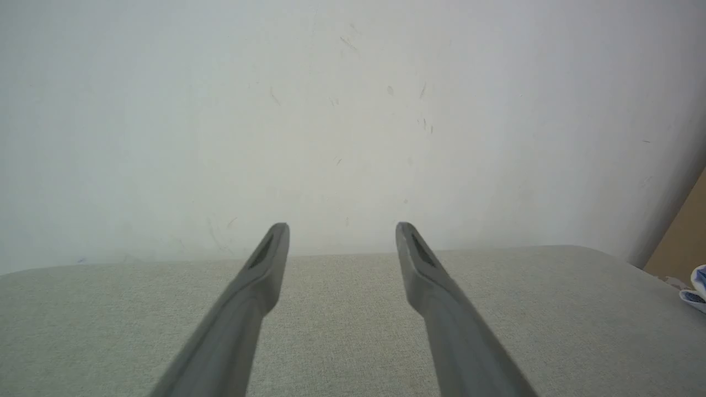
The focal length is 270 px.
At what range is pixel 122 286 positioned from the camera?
324mm

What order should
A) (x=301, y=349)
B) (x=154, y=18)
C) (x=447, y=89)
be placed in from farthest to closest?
(x=447, y=89)
(x=154, y=18)
(x=301, y=349)

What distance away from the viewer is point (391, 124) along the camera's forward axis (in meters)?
0.497

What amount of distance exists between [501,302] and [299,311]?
0.807 feet

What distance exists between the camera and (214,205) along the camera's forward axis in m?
0.485

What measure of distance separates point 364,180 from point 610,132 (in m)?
0.615

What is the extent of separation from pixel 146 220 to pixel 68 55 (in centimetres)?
26.7

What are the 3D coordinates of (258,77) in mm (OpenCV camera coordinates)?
(-141, -178, 420)

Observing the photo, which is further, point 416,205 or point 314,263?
point 416,205

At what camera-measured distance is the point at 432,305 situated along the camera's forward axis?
71mm

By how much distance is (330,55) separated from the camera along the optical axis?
1.412ft

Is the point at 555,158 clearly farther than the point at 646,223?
No

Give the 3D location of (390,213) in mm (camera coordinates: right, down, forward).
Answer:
(84, 45, 573)

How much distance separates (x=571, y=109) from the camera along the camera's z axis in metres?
0.576

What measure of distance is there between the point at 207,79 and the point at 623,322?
0.653 meters

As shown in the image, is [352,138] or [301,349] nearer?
[301,349]

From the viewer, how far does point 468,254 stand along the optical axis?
46.1 centimetres

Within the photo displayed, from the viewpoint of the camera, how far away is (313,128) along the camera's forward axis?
1.538ft

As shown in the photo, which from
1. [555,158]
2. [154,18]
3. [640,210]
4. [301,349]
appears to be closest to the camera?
[301,349]

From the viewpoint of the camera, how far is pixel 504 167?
1.950 ft

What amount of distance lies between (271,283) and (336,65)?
0.427 meters

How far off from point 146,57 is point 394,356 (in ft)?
1.618

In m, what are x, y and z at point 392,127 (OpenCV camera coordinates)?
(0.078, -0.119, 0.500)
